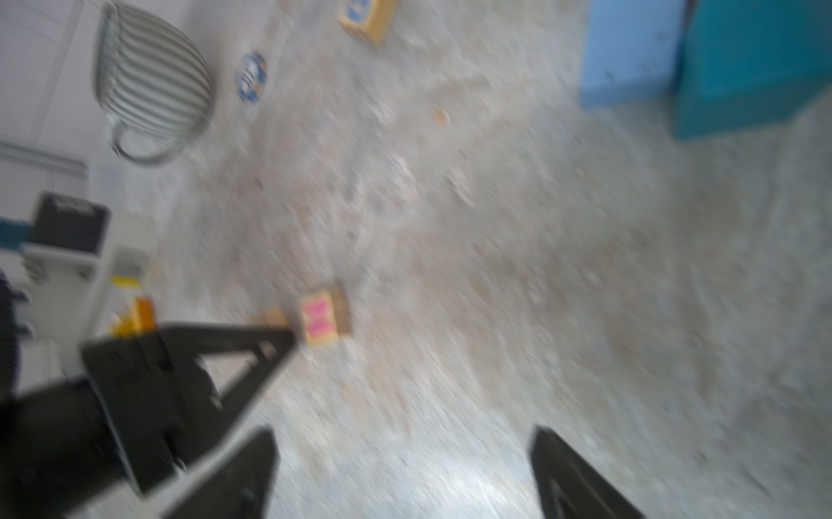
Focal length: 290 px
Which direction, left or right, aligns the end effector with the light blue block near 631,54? Right.
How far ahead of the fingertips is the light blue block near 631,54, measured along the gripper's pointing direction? 7 cm.
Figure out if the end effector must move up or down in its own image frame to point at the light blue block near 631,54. Up.
